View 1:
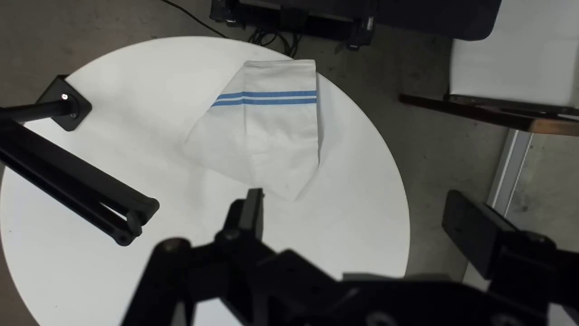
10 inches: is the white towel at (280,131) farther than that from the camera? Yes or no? yes
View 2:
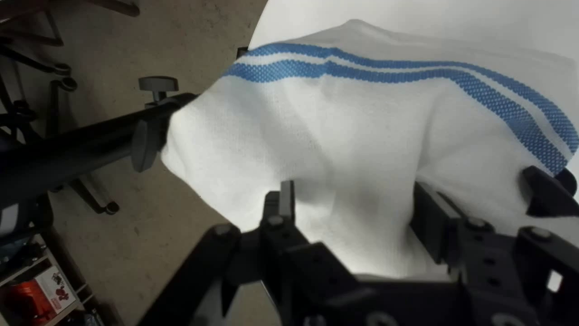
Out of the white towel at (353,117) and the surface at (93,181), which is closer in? the white towel at (353,117)
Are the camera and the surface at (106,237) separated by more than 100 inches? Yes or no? no
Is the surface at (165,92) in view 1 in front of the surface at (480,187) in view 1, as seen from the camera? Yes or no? yes
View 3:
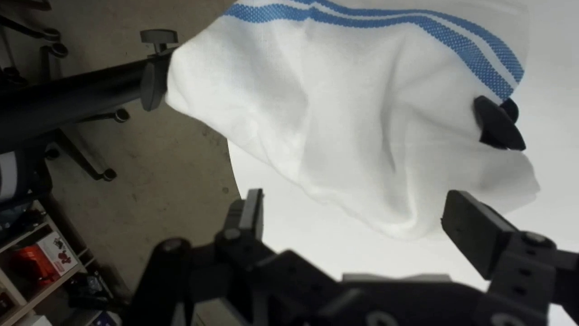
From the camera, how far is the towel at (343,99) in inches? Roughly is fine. 7 inches
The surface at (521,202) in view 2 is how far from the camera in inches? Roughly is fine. 6 inches
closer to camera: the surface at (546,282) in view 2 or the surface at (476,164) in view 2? the surface at (546,282) in view 2
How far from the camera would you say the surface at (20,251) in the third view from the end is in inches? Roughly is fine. 30 inches
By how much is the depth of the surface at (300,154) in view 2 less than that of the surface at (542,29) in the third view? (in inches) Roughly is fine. 7 inches
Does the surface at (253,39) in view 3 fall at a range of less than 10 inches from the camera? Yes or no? yes
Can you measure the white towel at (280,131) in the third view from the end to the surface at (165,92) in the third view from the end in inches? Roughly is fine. 10 inches
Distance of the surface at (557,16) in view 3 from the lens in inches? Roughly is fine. 13 inches
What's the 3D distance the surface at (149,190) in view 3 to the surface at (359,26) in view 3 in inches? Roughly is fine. 61 inches
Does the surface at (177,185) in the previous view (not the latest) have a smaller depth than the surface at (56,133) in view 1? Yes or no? no
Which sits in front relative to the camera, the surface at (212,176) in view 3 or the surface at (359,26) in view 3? the surface at (359,26) in view 3
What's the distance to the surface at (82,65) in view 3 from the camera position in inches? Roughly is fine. 58 inches
